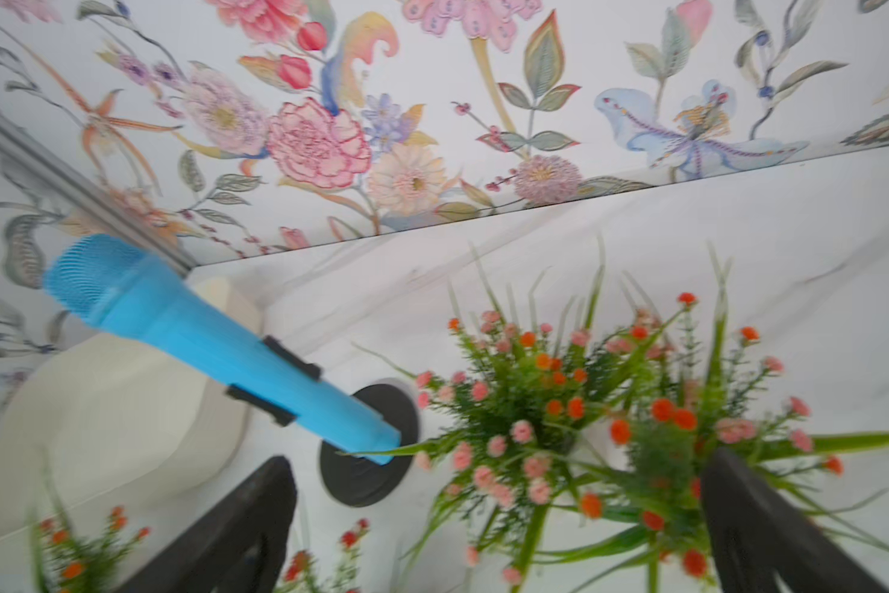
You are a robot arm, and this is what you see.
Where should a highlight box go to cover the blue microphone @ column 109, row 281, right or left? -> left
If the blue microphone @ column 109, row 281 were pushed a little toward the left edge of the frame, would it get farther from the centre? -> yes
